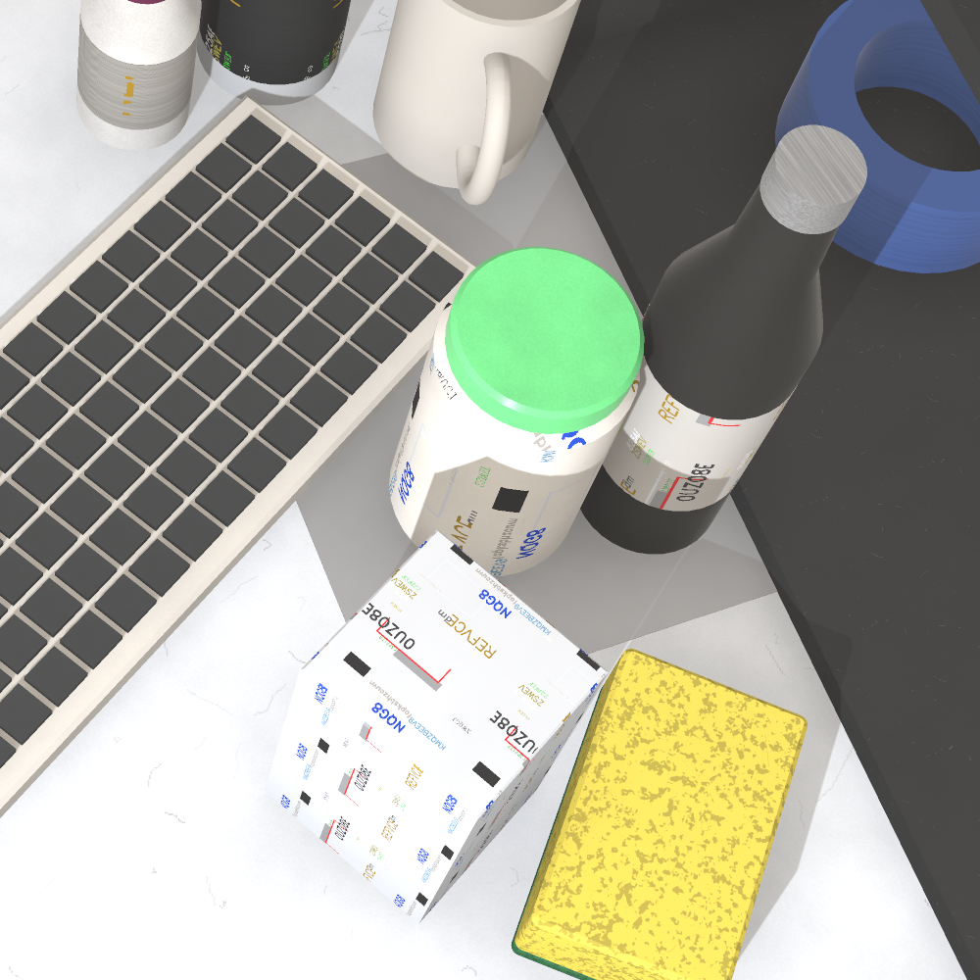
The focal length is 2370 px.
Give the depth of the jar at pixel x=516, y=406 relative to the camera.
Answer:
The distance from the camera to the jar at pixel x=516, y=406 is 0.799 meters.
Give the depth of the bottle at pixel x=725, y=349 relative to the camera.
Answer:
The distance from the camera to the bottle at pixel x=725, y=349 is 0.802 meters.
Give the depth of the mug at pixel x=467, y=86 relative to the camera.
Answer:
The distance from the camera to the mug at pixel x=467, y=86 is 0.930 meters.
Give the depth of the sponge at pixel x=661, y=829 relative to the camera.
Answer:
The distance from the camera to the sponge at pixel x=661, y=829 is 0.842 meters.
